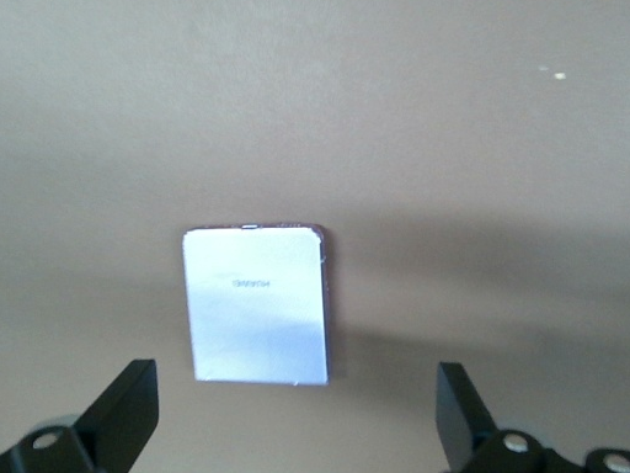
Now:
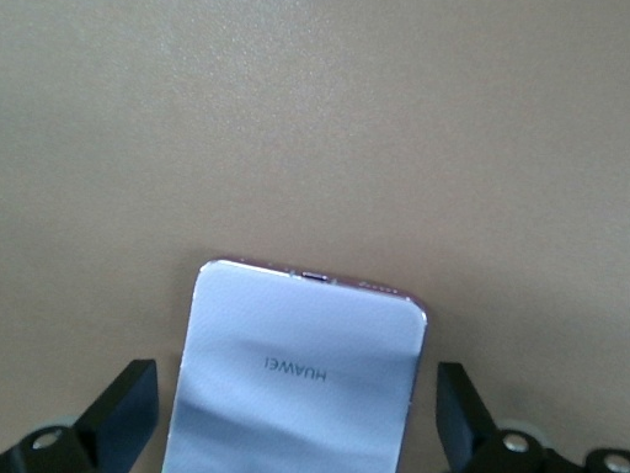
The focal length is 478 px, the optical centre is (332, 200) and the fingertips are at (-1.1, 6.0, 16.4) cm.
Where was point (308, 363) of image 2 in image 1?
[257, 278]
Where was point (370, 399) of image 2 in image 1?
[298, 291]
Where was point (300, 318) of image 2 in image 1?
[247, 253]
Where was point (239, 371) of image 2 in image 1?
[220, 291]
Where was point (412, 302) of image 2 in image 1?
[310, 228]
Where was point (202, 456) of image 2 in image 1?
[213, 343]
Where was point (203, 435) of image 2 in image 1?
[210, 332]
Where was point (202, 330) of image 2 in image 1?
[192, 273]
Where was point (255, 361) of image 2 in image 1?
[227, 284]
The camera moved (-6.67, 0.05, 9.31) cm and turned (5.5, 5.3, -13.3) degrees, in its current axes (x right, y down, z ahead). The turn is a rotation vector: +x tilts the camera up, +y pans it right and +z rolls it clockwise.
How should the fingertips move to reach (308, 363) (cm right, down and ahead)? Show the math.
In image 1: (257, 278)
Lens distortion: small
Without the rotation = (257, 278) rotated by (-5.5, -5.3, 13.3) degrees = (187, 302)
Parallax in x = 187 - 308 = -121 px
Pixels from centre = 187 - 332 = -145 px
Depth = (focal length * move right - pixels from centre * move ahead) / parallax = (478 * (-6.67) - (-145) * 9.31) / (-121) = (-3188.26 - (-1349.95)) / (-121) = -1838.31 / (-121) = 15.2 cm
Right of the camera = (x - centre x) * depth / focal length = (308 - 332) * 15.2 / 478 = -0.8 cm
Down from the camera = (y - centre y) * depth / focal length = (363 - 200) * 15.2 / 478 = 5.2 cm
Offset = (right, down, depth) - fingertips = (-0.8, 5.2, 15.2) - (-1.1, 6.0, 16.4) = (0.3, -0.8, -1.2) cm
Would the fingertips close on that exact spot? yes
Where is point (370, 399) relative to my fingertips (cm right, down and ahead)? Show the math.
In image 1: (298, 291)
Lens distortion: small
Without the rotation = (298, 291) rotated by (-5.5, -5.3, 13.3) degrees = (226, 325)
Parallax in x = 226 - 370 = -144 px
Pixels from centre = 226 - 332 = -106 px
Depth = (focal length * move right - pixels from centre * move ahead) / parallax = (478 * (-6.67) - (-106) * 9.31) / (-144) = (-3188.26 - (-986.86)) / (-144) = -2201.4 / (-144) = 15.3 cm
Right of the camera = (x - centre x) * depth / focal length = (370 - 332) * 15.3 / 478 = 1.2 cm
Down from the camera = (y - centre y) * depth / focal length = (399 - 200) * 15.3 / 478 = 6.4 cm
Offset = (right, down, depth) - fingertips = (1.2, 6.4, 15.3) - (-1.1, 6.0, 16.4) = (2.3, 0.4, -1.1) cm
Would the fingertips close on that exact spot? maybe
